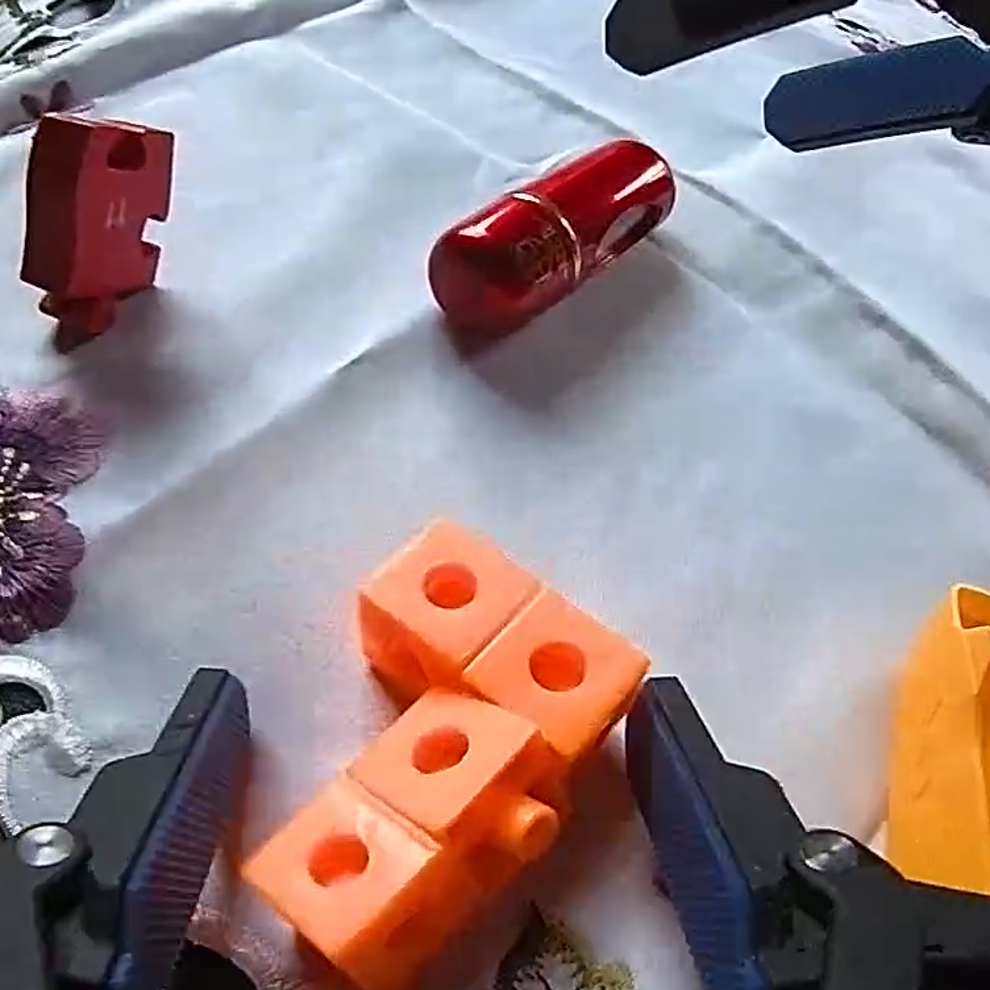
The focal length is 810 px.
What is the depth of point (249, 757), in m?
0.117
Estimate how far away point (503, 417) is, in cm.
16.1
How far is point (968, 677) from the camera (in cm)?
10.5
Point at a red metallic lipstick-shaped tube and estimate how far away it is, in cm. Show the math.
Position in the image: (518, 256)
Opposite edges: (522, 185), (581, 281)
Size in pixels = sqrt((581 - 522)^2 + (281 - 185)^2) = 113 px
Real size: about 2.4 cm
Distance from the camera = focal length * real size / size in pixels = 810 * 2.4 / 113 = 17.2 cm
